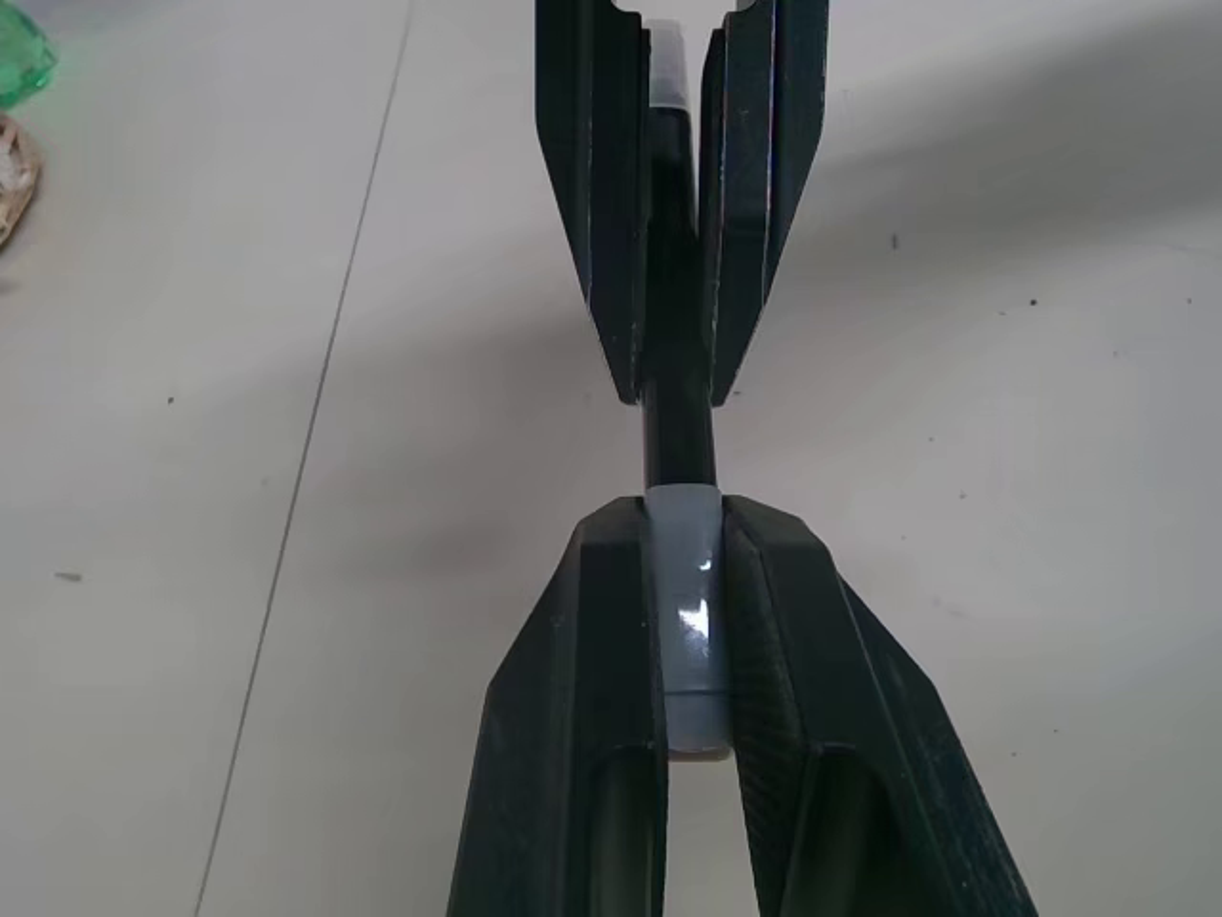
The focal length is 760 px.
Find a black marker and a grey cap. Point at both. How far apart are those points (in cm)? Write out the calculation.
Black marker: pixel (674, 413), depth ≈ 10.1 cm
Grey cap: pixel (686, 610), depth ≈ 8.6 cm
Gap across the image ≈ 2.3 cm
Depth gap = 10.1 − 8.6 = 1.5 cm
Distance = √(gap across the image² + depth gap²) = √(2.3² + 1.5²) = 2.7 cm
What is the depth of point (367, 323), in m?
0.27
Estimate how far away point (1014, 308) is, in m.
0.20
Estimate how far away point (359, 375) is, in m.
0.26
